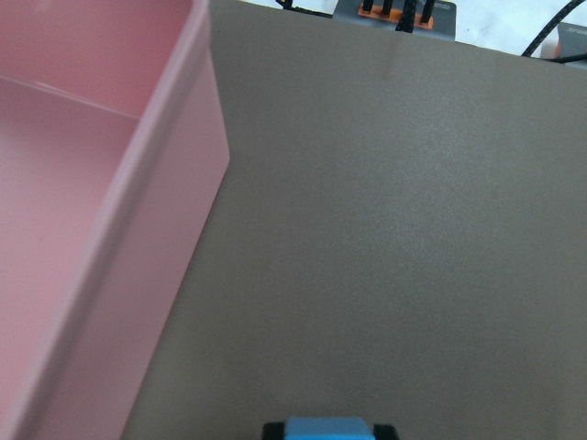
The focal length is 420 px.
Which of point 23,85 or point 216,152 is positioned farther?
point 23,85

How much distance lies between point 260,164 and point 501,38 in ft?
0.882

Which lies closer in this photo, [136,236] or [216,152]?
[136,236]

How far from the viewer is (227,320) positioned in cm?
19.7

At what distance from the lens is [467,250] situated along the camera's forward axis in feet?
0.672

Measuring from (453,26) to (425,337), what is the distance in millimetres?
253

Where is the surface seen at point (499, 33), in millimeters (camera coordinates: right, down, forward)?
(174, -157, 359)

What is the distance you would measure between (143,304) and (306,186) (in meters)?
0.098

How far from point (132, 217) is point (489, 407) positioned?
0.170 meters

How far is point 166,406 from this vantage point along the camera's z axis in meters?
0.187

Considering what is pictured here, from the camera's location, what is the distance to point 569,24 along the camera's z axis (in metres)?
0.344

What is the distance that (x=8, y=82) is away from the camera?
22.9 cm

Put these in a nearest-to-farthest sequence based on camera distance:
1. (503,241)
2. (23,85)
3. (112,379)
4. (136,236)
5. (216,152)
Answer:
(136,236) < (112,379) < (216,152) < (503,241) < (23,85)

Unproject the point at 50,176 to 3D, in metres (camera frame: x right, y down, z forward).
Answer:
(-0.124, -0.021, 0.215)

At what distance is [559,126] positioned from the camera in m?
0.220

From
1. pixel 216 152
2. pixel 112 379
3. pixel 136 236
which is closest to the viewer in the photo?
pixel 136 236

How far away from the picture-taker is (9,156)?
218mm

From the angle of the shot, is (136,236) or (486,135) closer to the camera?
(136,236)

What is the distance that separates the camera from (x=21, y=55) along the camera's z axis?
20.1 centimetres

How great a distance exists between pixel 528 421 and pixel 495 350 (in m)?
0.032

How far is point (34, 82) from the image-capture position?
224mm

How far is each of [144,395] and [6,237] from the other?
0.103 metres

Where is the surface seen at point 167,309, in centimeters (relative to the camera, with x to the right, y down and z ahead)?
(-5.7, 4.1, 19.1)
